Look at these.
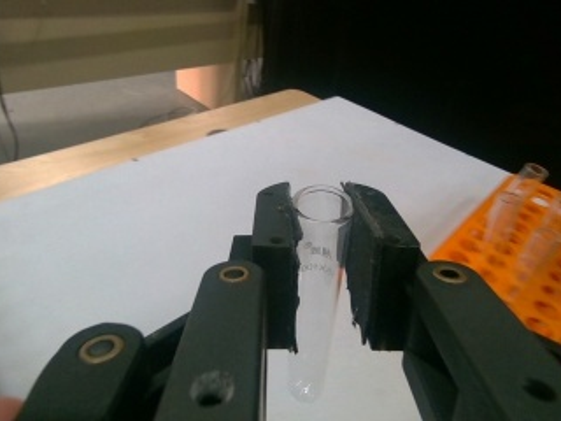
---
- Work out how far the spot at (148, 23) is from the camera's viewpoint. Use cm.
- 153.7 cm
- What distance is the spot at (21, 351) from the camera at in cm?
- 24.8 cm
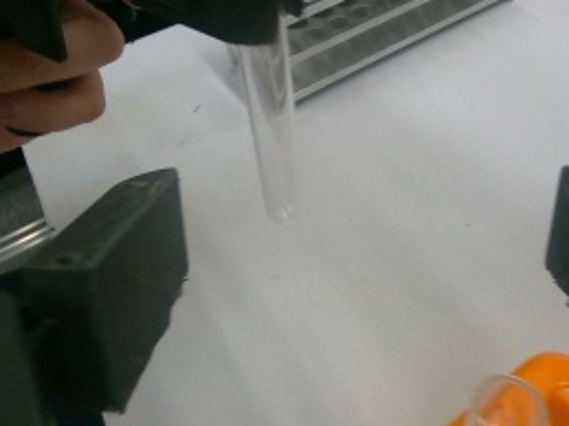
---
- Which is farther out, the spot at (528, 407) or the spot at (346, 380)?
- The spot at (346, 380)
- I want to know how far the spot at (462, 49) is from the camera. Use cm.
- 37.4 cm
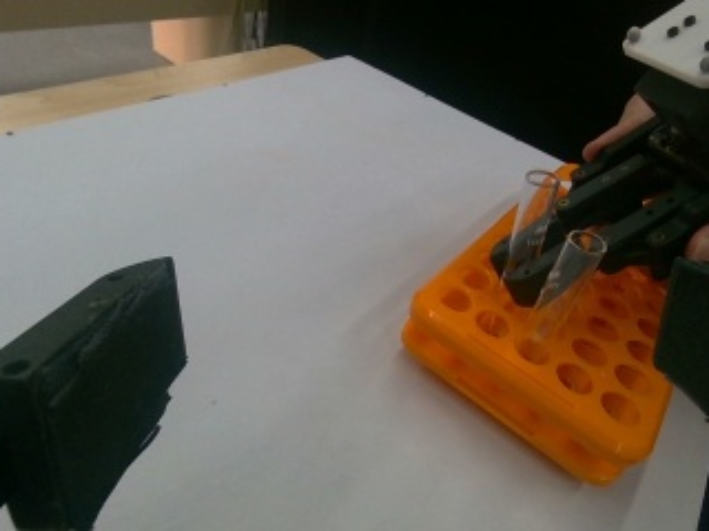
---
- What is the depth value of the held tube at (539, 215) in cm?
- 21.8 cm
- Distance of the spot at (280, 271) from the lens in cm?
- 31.0 cm
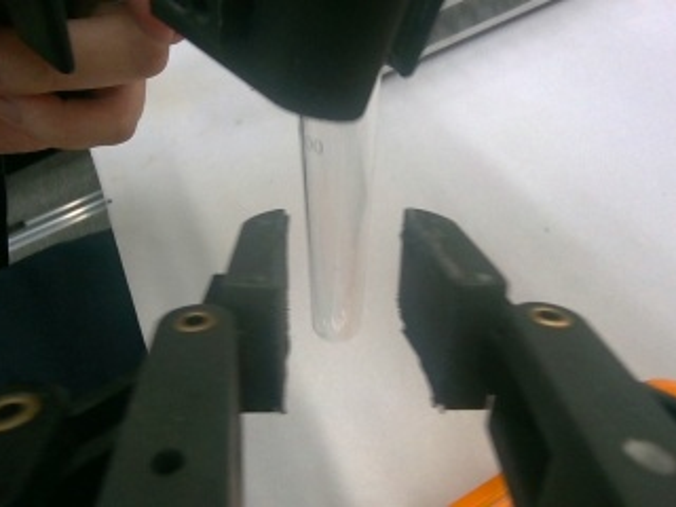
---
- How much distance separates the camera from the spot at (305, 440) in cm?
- 19.5 cm
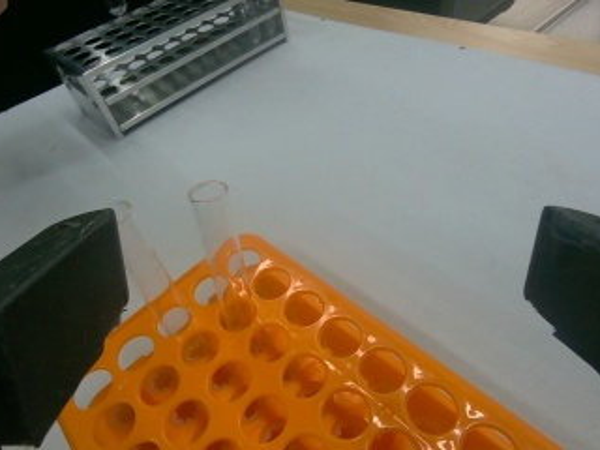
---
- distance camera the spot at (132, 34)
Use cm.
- 41.1 cm
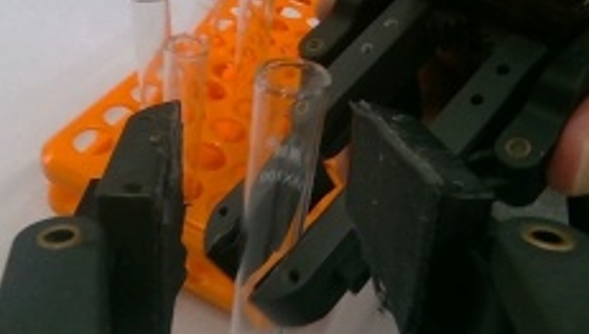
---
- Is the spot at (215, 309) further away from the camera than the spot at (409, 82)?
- Yes
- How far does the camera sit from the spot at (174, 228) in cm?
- 8.7 cm
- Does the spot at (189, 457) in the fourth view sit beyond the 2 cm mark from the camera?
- Yes
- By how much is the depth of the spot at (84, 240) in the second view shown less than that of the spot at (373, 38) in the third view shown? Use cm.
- 127.0 cm
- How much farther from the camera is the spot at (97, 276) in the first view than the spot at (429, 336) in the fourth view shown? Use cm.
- 22.0 cm
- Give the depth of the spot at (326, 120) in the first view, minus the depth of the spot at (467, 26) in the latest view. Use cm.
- 44.1 cm
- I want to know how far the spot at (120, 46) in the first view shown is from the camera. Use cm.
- 151.3 cm
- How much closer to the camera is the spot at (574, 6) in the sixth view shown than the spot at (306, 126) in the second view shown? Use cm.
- 20.4 cm
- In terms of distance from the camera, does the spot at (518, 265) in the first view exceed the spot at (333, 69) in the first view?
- No
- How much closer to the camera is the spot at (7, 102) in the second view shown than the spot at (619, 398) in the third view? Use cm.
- 3.2 cm
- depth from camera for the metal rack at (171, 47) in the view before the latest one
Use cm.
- 41.4 cm
